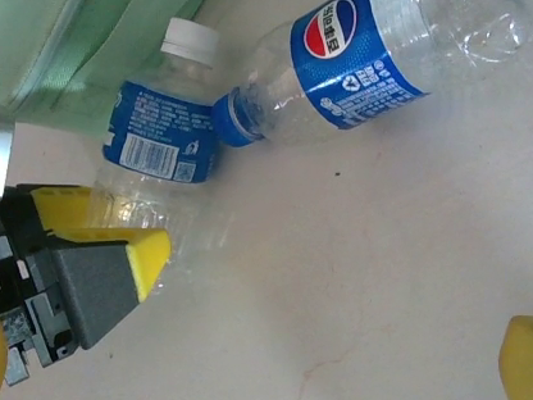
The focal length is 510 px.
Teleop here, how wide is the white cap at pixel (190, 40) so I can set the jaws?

0.020 metres.

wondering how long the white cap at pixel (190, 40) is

0.030 metres.

